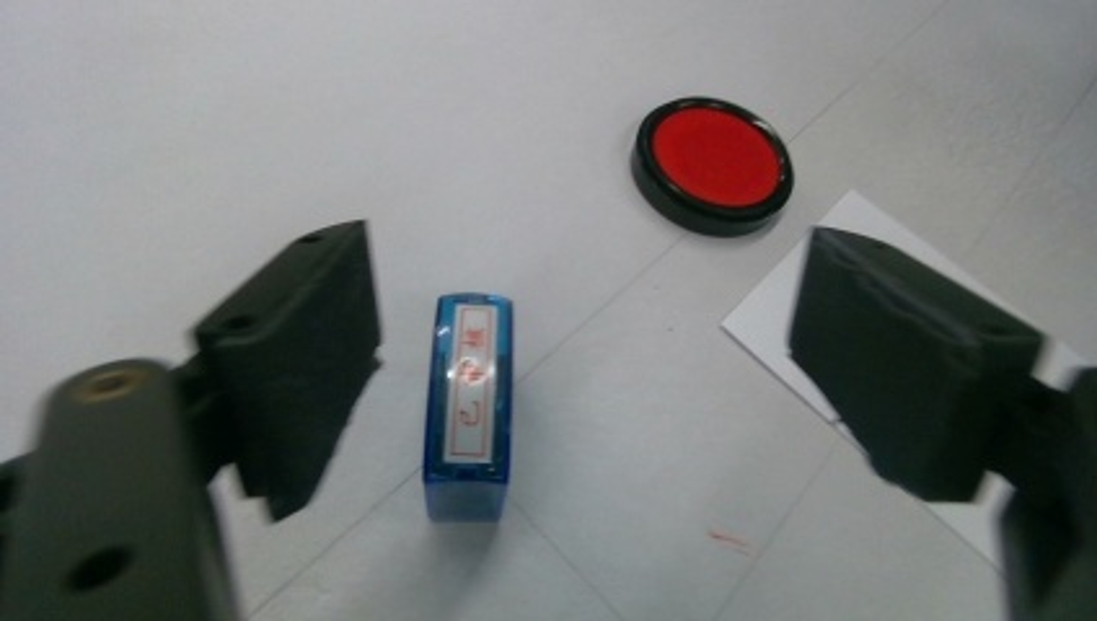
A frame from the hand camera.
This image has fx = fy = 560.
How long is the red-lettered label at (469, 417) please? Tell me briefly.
Maybe 3.8 cm.
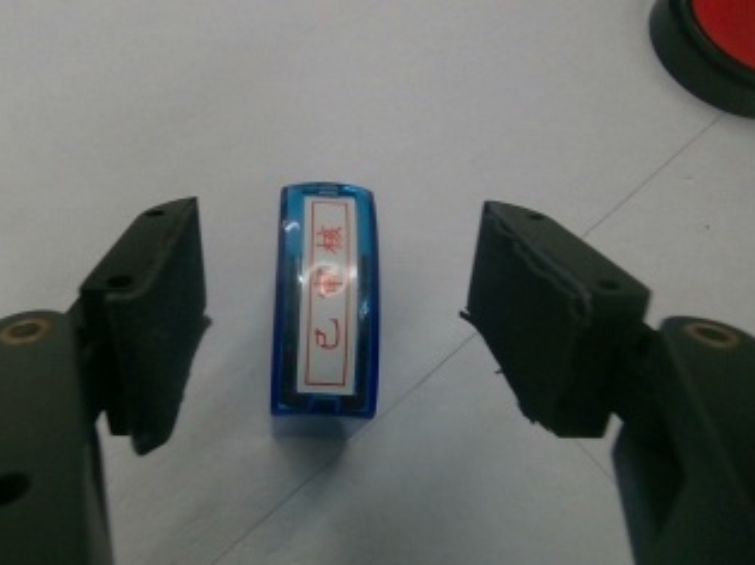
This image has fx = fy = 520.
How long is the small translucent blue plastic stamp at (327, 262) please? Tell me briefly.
Maybe 4.5 cm.
